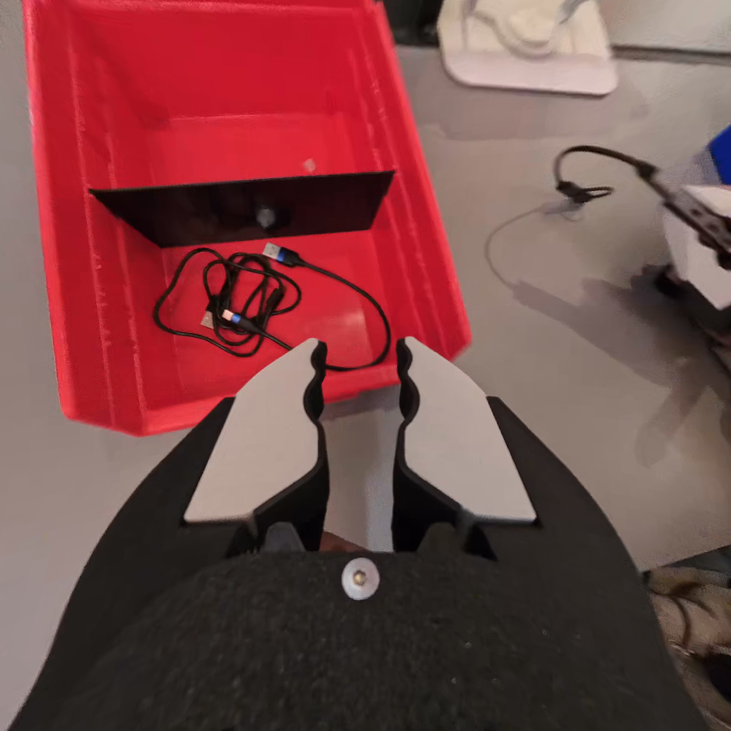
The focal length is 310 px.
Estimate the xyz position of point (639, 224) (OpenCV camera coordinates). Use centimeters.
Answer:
(31.7, -16.3, 35.4)

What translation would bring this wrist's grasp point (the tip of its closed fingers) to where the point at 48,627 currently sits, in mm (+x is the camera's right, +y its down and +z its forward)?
(-216, 190, 68)

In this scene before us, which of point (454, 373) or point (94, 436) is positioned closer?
point (454, 373)

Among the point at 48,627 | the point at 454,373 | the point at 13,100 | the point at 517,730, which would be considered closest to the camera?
the point at 517,730

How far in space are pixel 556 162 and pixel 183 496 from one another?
46.0 cm

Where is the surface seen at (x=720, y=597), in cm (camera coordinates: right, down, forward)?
(40.7, 26.6, 35.1)

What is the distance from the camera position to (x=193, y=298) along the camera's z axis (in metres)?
0.26

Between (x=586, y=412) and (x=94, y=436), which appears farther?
(x=586, y=412)

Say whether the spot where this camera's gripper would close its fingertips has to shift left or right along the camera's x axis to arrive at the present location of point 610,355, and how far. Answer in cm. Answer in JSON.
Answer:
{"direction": "right", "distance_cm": 25.7}

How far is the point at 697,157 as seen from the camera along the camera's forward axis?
0.39m

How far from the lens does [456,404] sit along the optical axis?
9.0 centimetres

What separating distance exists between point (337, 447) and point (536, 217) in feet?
1.04

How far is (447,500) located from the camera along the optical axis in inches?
2.54

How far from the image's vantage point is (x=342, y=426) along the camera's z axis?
0.26 m

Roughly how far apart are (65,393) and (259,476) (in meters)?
0.14

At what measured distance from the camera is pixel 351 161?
30.1cm

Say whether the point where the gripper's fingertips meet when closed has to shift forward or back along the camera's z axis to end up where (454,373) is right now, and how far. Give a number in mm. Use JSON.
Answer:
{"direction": "back", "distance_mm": 40}

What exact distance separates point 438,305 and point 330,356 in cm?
10.6

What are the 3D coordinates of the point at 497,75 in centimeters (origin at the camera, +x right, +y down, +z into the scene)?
(15.0, -33.0, 35.0)

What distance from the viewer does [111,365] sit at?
17.5cm

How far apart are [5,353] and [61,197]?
0.494ft

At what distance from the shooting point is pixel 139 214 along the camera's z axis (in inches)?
8.31

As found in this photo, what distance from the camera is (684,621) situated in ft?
1.06

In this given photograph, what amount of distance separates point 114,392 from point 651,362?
1.548 feet

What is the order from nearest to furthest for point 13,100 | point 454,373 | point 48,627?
point 454,373 → point 48,627 → point 13,100

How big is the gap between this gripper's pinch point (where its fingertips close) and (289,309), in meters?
0.14

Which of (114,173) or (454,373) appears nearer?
(454,373)
